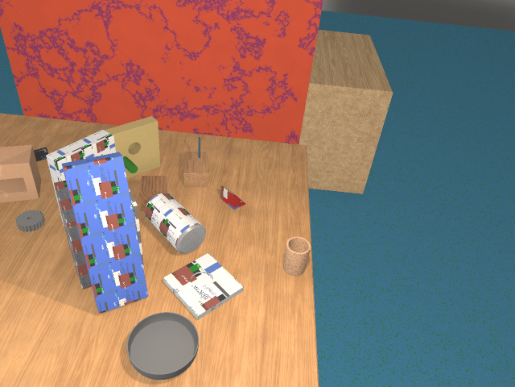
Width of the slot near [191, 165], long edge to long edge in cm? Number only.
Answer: 1.4
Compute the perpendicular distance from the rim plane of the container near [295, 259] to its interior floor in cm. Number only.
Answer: 5.3
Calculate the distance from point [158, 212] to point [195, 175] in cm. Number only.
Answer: 16.7
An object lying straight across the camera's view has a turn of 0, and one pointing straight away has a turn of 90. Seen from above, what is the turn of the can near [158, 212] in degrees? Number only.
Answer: 49
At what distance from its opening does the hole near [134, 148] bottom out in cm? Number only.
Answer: 2.4
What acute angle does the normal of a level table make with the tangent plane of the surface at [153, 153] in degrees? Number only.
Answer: 0
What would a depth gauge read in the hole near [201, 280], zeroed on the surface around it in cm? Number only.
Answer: 0.4
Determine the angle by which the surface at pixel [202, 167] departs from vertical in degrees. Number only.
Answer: 90
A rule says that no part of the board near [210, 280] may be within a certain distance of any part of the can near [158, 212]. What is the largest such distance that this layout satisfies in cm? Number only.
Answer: 2.6
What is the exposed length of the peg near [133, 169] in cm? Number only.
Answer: 4.2
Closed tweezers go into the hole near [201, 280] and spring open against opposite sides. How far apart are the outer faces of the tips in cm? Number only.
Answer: 4.1
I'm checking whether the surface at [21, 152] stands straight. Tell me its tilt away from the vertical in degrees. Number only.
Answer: 90
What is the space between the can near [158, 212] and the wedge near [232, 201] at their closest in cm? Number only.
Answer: 10.9
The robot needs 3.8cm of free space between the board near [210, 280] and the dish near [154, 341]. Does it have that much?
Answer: No.
